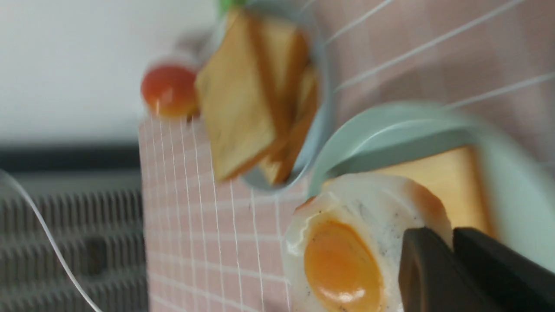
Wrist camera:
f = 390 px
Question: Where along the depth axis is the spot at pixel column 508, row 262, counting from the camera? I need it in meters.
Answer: 0.086 m.

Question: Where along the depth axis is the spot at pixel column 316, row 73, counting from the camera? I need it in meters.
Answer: 0.309 m.

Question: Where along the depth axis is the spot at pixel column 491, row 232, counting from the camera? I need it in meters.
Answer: 0.198 m.

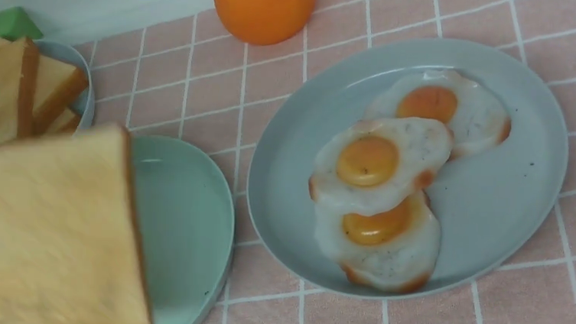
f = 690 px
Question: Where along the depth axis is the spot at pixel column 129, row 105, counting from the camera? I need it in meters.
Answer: 0.550 m.

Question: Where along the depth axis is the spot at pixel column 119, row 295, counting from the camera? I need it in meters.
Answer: 0.359 m.

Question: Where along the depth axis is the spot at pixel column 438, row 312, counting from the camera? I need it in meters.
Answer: 0.366 m.

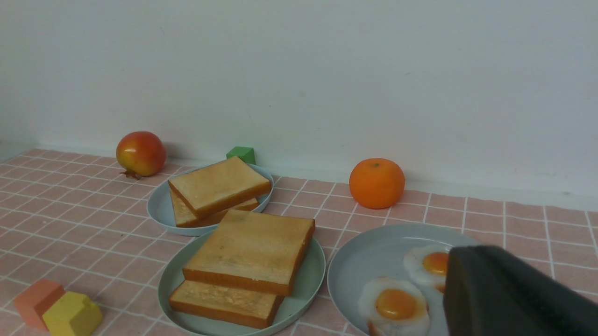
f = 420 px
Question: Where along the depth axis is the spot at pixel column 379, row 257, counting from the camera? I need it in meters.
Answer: 0.501 m.

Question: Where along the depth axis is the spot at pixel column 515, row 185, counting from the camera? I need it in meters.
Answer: 0.597 m.

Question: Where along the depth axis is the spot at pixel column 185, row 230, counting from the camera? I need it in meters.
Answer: 0.567 m.

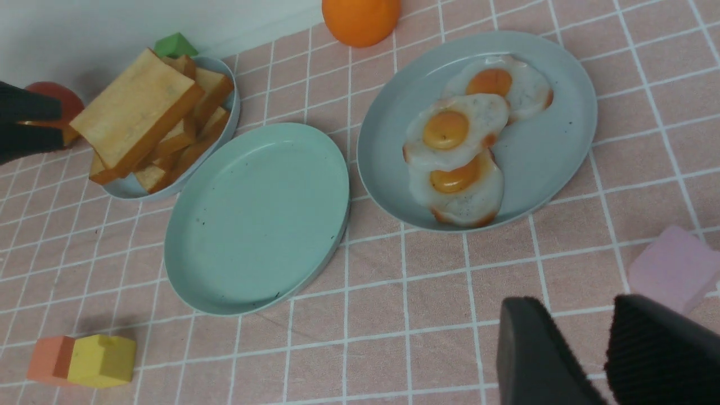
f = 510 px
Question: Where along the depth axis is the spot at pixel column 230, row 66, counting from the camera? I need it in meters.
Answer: 0.592 m.

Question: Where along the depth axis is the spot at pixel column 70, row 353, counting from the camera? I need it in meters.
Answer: 0.441 m.

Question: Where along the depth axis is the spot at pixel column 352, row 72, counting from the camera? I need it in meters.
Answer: 0.506 m.

